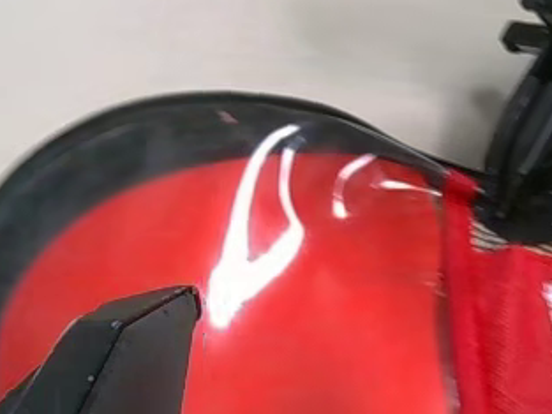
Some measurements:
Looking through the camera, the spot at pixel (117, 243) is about 9.4 inches away.
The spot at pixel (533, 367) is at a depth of 7.4 inches.
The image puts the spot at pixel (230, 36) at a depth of 12.8 inches.
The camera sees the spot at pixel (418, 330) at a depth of 8.1 inches.
